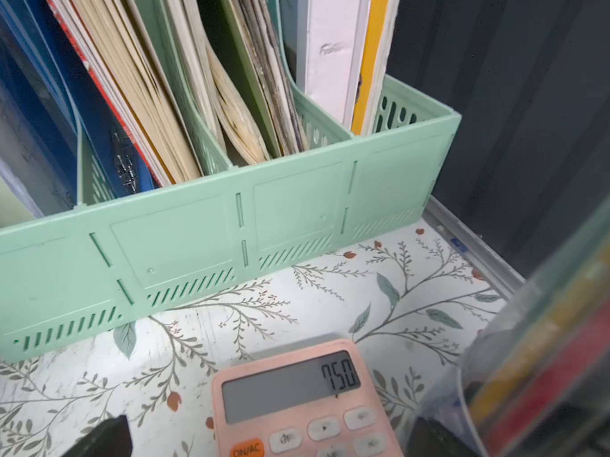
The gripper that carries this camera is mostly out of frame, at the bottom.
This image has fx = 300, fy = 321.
the mint-green file holder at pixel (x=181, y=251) in-plane fingertip correction = Left 6 centimetres, then up 1 centimetre
the pink calculator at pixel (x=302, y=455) left/right of gripper = Right
forward gripper travel left to the mint-green file holder = 12 centimetres
up/down move to align with the pink calculator (tool frame) = Down 6 centimetres
forward gap from the jaw tips along the gripper's axis to the pink calculator = 4 centimetres
